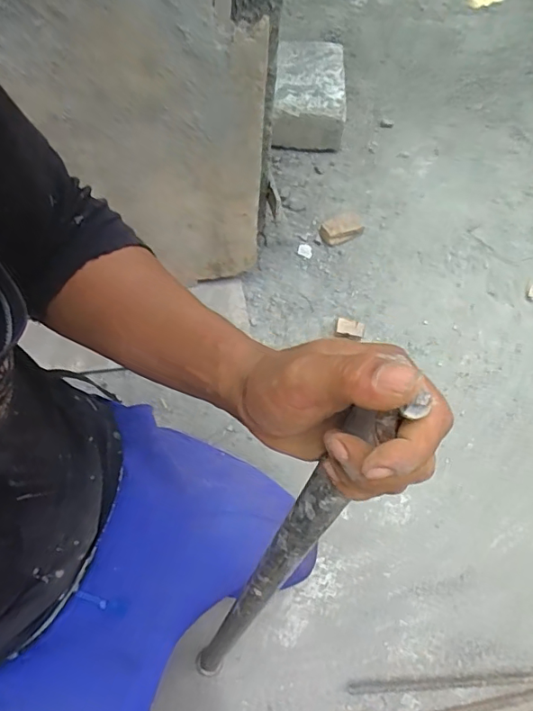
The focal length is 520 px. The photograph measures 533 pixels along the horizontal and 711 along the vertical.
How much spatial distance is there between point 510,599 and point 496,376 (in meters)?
0.391

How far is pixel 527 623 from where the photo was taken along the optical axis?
778 mm

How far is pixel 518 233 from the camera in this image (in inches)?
45.82

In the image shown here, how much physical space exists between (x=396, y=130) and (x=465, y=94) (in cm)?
26.8

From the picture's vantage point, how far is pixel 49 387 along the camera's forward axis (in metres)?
0.521

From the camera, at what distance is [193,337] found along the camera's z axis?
0.325 m

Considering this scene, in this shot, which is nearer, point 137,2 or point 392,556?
point 137,2

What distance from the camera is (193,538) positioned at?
57.9 centimetres

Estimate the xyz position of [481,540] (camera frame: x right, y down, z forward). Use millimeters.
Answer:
(344, 296, 835)

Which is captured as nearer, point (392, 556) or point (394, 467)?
point (394, 467)

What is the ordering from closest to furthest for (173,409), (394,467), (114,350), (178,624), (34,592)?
(394,467)
(114,350)
(34,592)
(178,624)
(173,409)

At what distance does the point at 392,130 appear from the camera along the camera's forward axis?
1310 mm

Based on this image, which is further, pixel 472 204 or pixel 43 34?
pixel 472 204

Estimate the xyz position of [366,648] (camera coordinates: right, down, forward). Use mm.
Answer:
(145, 424, 754)

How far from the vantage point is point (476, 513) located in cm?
85.2

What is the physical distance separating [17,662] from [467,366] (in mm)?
846

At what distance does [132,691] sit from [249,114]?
0.704m

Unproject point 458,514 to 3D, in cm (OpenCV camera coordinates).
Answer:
(31.4, 25.9, 84.9)

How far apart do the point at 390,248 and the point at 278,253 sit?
24.3 centimetres

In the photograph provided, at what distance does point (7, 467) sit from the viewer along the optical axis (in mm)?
390

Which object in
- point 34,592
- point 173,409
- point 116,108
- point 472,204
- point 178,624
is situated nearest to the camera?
point 34,592

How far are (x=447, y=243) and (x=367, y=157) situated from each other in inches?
11.79

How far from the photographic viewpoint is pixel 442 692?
71.9 centimetres
